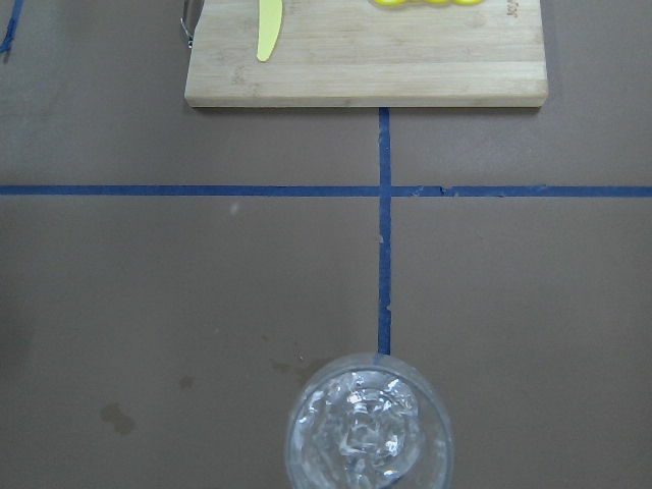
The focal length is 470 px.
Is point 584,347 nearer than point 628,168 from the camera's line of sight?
Yes

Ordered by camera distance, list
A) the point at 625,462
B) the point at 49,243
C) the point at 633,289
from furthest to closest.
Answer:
the point at 49,243
the point at 633,289
the point at 625,462

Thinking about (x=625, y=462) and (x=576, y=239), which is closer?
(x=625, y=462)

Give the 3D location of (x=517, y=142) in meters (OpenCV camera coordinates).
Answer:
(0.169, -0.090, 0.420)

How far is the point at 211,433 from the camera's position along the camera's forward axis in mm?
373

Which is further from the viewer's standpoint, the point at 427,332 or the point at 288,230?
the point at 288,230

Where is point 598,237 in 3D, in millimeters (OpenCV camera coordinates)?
(225, -4, 390)

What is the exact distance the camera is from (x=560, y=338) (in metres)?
0.371

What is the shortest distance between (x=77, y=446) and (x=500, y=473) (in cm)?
33.1

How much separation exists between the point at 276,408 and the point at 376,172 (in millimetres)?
218

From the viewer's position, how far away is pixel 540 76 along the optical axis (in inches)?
16.43

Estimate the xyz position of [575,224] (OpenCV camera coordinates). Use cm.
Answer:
(20.8, -1.5, 39.5)

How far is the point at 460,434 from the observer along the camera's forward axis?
14.07 inches

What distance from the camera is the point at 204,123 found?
45.3cm

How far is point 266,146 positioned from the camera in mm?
440

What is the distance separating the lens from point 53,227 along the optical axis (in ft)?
1.430

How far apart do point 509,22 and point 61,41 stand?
454mm

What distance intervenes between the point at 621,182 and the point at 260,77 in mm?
333

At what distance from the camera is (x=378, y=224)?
1.344ft

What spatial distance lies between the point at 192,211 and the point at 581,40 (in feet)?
1.305

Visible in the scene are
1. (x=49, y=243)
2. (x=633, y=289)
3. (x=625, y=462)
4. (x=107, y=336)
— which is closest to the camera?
(x=625, y=462)

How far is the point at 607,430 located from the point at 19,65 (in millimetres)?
640

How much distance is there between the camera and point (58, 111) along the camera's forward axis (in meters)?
0.472
